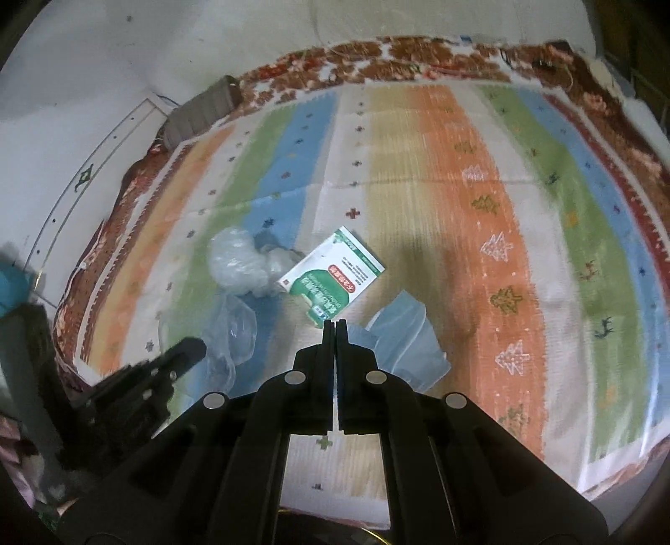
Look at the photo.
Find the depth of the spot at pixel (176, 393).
~288 millimeters
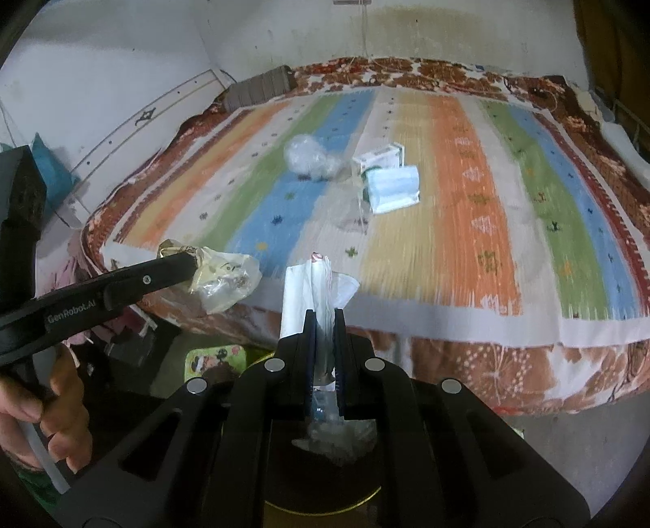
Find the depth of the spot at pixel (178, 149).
~858 millimeters
